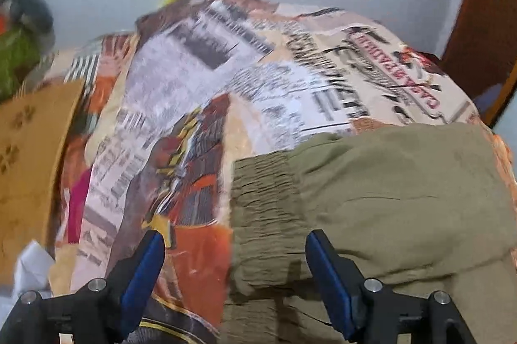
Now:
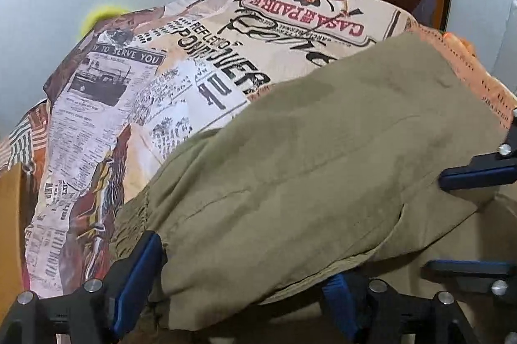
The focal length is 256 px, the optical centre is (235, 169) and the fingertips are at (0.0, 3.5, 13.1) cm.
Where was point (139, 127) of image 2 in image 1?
[243, 101]
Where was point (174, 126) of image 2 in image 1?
[287, 115]
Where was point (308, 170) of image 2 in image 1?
[412, 200]
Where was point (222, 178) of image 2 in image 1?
[364, 182]
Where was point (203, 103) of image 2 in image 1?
[315, 108]
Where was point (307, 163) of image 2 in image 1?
[412, 194]
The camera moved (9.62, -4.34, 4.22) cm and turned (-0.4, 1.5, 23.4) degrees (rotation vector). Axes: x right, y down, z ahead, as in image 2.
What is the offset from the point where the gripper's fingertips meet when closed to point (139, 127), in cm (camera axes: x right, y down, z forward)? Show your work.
Same point in image 1: (243, 101)
Lens distortion: too large to triangulate
Depth ~ 33.7 cm
Right of the camera ~ -13.5 cm
Down from the camera ~ -5.9 cm
From the fingertips = (right, down, depth) - fingertips = (-13.5, -5.9, 33.7) - (0.0, 3.5, 13.1) = (-13.5, -9.4, 20.6) cm
Between the fingers? no
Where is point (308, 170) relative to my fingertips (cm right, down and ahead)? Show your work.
Same point in image 1: (412, 200)
Lens distortion: too large to triangulate
Depth ~ 12.5 cm
Right of the camera = (x - centre x) * depth / focal length = (308 - 235) * 12.5 / 256 = 3.6 cm
Down from the camera = (y - centre y) * depth / focal length = (170 - 169) * 12.5 / 256 = 0.0 cm
From the fingertips = (right, down, depth) - fingertips = (3.6, 0.0, 12.5) - (0.0, 3.5, 13.1) = (3.6, -3.5, -0.6) cm
Between the fingers? no
